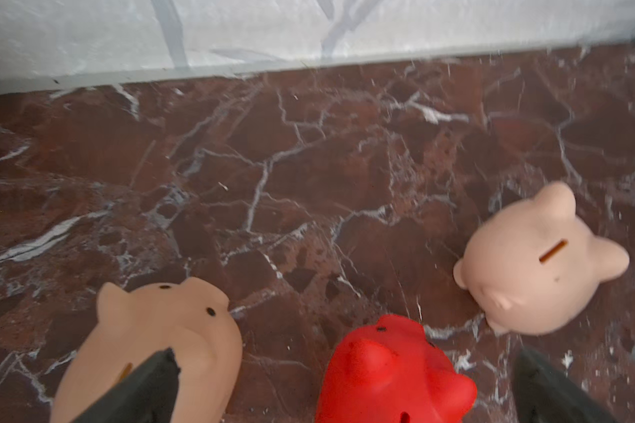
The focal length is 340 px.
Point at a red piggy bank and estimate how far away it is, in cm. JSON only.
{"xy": [395, 401], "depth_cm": 20.6}
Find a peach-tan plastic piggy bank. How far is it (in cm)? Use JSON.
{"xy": [532, 268], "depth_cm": 26.4}
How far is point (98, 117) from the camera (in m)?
0.39
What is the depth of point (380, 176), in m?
0.40
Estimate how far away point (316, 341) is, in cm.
30.7
